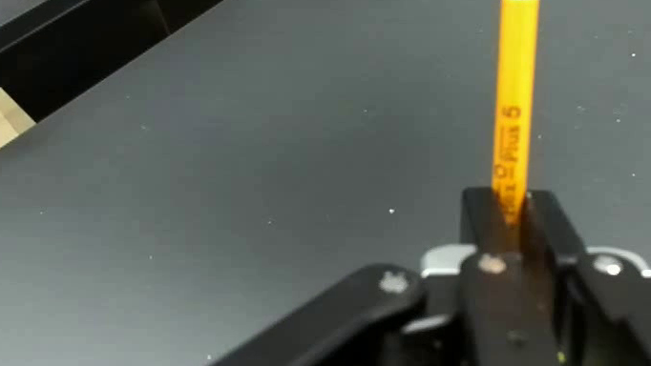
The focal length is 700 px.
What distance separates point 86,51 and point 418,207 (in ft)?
0.958

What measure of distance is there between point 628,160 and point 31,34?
385 mm

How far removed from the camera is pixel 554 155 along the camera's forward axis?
395 mm

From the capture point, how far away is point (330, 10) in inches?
19.00

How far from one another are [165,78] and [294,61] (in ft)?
0.274

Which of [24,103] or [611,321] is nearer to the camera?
[611,321]

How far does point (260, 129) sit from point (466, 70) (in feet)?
0.444

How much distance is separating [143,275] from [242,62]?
0.157 m

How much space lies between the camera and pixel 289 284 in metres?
0.371

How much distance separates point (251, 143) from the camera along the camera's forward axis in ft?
1.396

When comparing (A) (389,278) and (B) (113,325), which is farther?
(B) (113,325)

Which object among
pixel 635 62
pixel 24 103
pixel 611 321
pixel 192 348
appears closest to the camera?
pixel 611 321

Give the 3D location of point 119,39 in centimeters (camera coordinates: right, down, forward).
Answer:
(-15.6, -11.1, 54.9)

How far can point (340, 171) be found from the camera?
0.407 metres

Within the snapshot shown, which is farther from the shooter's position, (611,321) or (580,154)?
(580,154)

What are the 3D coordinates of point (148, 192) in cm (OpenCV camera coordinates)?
(-10.1, 0.5, 41.4)

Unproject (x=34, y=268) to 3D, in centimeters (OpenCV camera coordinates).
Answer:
(-15.5, 4.6, 39.5)

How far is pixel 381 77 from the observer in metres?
0.443

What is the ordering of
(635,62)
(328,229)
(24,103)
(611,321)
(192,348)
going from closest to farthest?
(611,321), (192,348), (328,229), (635,62), (24,103)

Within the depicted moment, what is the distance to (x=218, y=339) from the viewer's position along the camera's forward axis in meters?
0.359

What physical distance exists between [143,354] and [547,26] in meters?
0.317

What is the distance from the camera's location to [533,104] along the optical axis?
418 millimetres

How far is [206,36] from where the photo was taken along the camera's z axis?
18.92 inches
